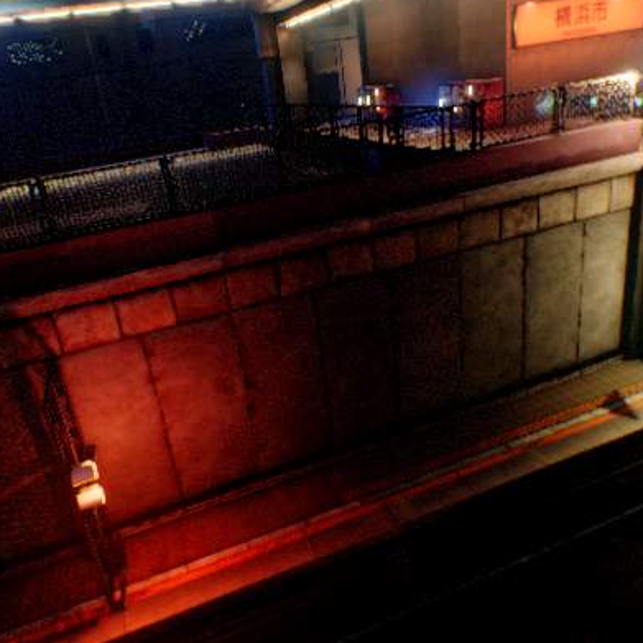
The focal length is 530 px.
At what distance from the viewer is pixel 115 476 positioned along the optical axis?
12320 millimetres

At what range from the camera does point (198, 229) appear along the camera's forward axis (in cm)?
1102

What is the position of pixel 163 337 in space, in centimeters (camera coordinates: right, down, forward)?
(-351, 33, 1147)

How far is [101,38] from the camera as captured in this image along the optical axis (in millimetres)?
36721

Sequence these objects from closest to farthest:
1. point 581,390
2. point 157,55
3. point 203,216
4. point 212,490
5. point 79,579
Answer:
point 203,216
point 79,579
point 212,490
point 581,390
point 157,55

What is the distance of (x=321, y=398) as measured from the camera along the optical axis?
1373cm

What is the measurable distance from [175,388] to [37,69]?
34249mm

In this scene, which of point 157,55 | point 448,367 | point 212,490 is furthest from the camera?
point 157,55

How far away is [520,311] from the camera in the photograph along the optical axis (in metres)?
15.2

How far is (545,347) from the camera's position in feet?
52.8

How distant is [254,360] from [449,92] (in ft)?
57.2

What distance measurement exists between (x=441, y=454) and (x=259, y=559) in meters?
5.29

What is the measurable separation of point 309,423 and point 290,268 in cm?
427

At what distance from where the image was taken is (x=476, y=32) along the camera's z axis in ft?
72.2

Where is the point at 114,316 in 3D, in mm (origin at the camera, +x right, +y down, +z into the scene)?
(-4396, -129, 10840)

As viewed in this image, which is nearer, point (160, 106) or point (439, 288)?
point (439, 288)

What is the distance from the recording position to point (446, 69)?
80.5 feet

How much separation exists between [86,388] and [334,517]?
20.8 ft

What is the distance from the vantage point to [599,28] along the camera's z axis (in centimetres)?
2202

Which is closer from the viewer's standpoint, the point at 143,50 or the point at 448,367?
the point at 448,367

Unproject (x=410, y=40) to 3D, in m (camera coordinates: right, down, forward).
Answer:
(4.58, -14.69, 26.40)

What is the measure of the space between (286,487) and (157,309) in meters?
5.74

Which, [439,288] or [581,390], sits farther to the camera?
[581,390]
